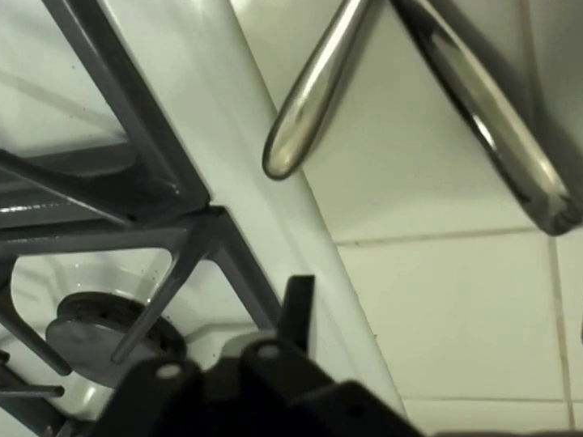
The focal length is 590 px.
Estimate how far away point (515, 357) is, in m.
0.27
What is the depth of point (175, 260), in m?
0.26
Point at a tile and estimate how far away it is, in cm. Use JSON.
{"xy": [455, 294], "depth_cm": 24.8}
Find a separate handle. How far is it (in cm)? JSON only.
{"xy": [304, 109], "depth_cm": 19.7}
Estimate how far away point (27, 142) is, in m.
0.28
